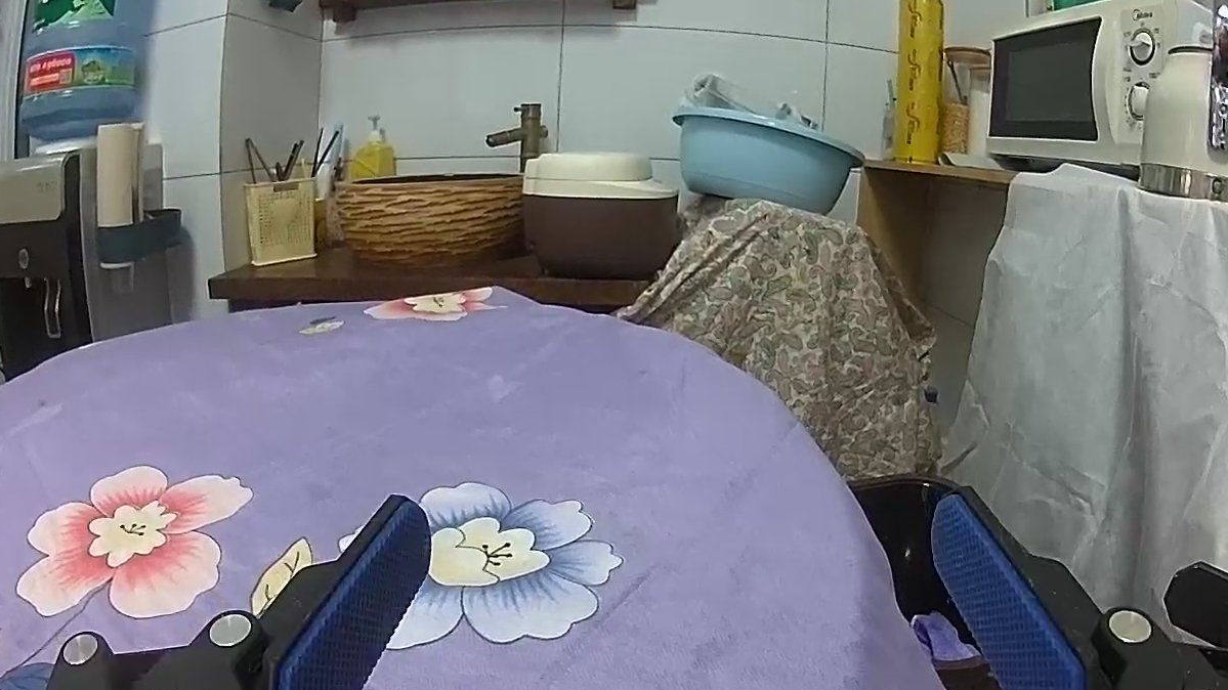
Where in the image do you see the light blue basin, and how far from the camera (in meters)? Answer: x=767, y=155, 0.98 m
At which pixel can you see the purple flowered tablecloth, and how far away, in meters? Answer: x=496, y=411, 0.45 m
Locate a woven basket and estimate the distance from the camera (meters). Answer: x=429, y=216, 0.93 m
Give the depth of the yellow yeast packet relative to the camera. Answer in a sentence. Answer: I don't see the yellow yeast packet anywhere in the frame.
